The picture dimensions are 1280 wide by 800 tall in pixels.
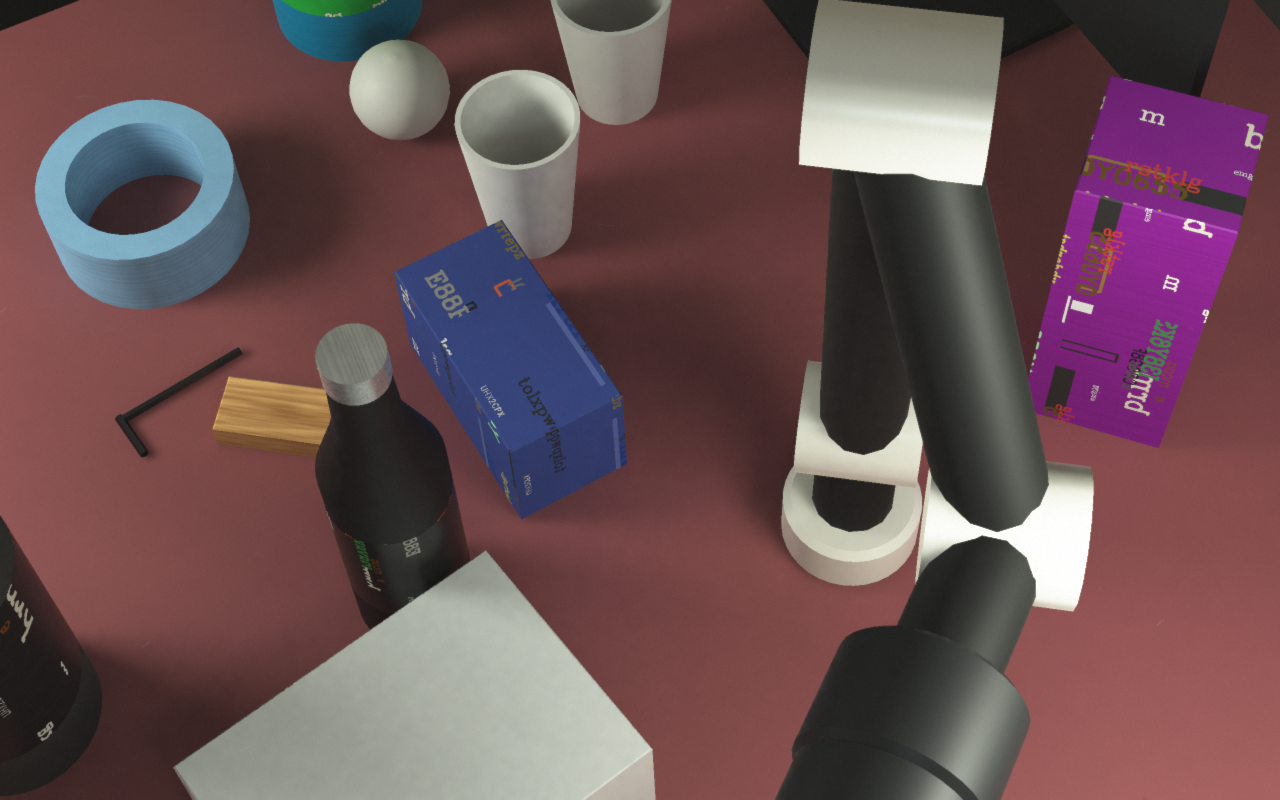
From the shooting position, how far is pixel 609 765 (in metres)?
0.953

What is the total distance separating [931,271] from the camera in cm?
69.0

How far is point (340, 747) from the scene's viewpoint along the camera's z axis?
3.153ft

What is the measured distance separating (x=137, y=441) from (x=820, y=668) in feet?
1.245

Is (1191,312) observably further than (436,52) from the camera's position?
No

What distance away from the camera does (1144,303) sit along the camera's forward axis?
1013 mm

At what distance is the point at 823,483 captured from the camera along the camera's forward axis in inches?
40.56

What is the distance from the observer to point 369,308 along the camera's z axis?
1.173 metres

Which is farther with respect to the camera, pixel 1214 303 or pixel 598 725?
pixel 1214 303

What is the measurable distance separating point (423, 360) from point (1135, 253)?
38.4 cm

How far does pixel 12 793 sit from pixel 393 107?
0.421 m

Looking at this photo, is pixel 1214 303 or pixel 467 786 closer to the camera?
pixel 467 786

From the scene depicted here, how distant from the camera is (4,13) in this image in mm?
1540

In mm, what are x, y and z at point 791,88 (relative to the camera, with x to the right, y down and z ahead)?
(88, -182, 1243)

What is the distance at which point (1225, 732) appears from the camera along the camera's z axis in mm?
1033

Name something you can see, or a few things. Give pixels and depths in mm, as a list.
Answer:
- cup [521, 135]: 1168 mm

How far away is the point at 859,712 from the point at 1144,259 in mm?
365

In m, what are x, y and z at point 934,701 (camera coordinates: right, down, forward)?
(0.097, 0.099, 0.702)
